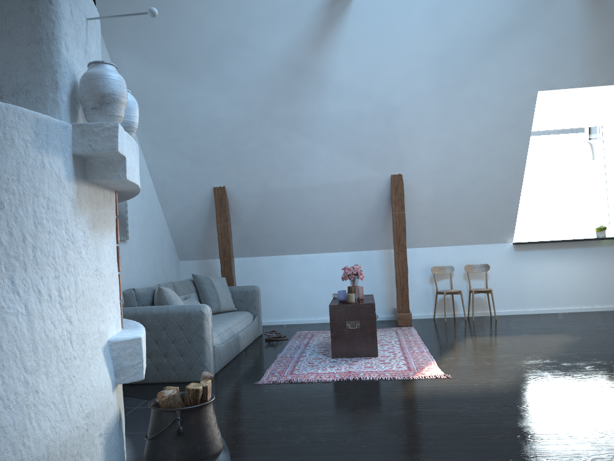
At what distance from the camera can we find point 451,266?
23.7 ft

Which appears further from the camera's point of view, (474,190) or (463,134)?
(474,190)

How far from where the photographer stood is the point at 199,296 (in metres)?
6.20

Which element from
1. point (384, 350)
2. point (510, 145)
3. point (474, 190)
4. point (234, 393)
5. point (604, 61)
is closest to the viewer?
point (234, 393)

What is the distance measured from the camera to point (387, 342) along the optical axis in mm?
5688

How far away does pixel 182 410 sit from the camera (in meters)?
2.57

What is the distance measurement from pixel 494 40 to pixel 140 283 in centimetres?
468

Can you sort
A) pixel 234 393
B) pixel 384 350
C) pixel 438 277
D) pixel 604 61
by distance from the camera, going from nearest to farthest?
pixel 234 393
pixel 384 350
pixel 604 61
pixel 438 277

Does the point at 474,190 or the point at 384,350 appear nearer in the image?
the point at 384,350

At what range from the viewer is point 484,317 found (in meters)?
7.13

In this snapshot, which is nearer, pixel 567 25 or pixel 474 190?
pixel 567 25

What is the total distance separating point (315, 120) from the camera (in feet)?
20.4

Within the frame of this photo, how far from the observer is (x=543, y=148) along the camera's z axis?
504 inches

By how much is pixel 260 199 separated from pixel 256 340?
1.80m

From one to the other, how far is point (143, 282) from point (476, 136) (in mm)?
4228

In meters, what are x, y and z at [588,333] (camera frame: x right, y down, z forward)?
(2.87, 1.05, 5.53)

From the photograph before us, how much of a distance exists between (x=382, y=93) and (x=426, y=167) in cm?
113

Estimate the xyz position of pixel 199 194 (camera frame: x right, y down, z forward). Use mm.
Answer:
(-1371, -454, 6950)

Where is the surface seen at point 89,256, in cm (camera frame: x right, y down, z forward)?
(-94, 11, 236)

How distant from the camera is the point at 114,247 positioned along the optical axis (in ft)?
8.94

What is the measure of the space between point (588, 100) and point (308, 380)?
15.8 ft

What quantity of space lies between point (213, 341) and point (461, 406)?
2263 millimetres

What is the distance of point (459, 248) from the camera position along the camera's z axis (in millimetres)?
7299
